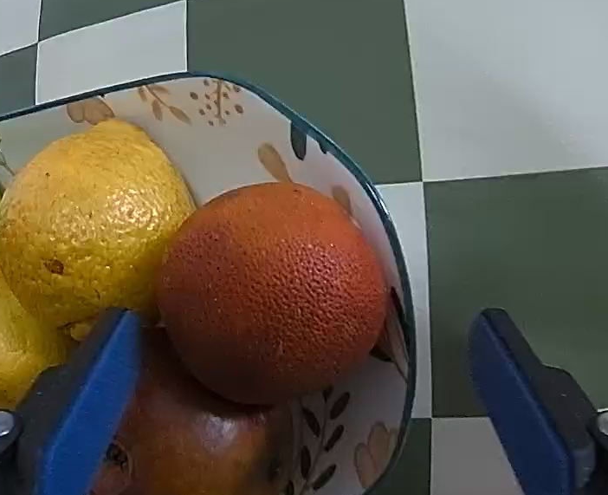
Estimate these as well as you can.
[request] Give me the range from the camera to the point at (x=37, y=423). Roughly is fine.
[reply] 3 in
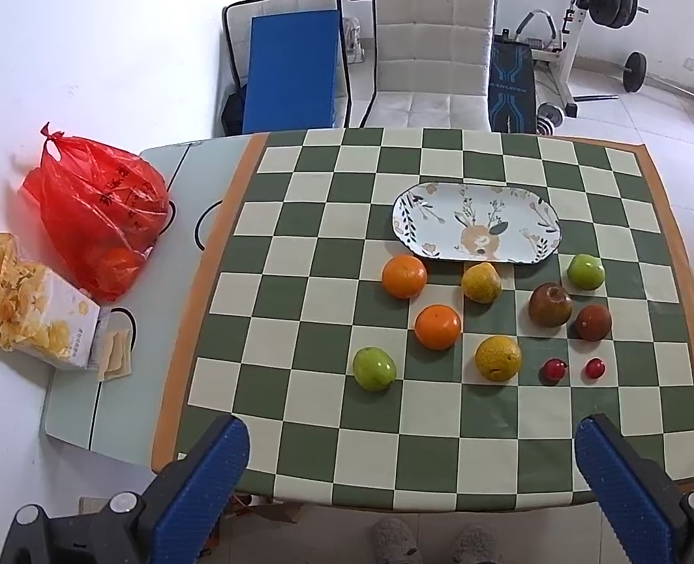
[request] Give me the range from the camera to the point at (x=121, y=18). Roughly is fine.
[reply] 26 in
